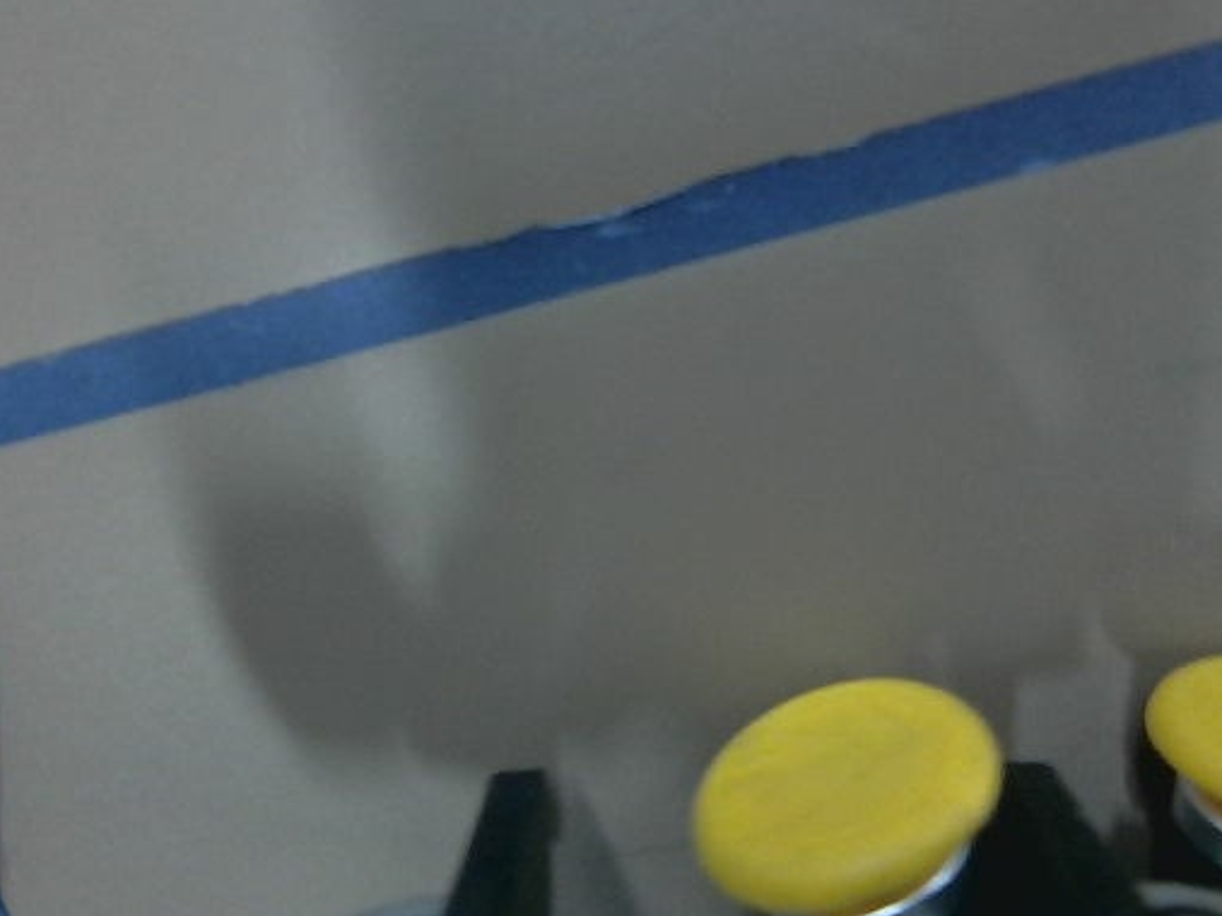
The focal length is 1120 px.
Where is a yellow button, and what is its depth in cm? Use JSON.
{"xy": [847, 796], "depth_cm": 13.7}
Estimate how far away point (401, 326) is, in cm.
14.7
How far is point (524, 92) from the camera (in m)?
0.142
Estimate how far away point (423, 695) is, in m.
0.158
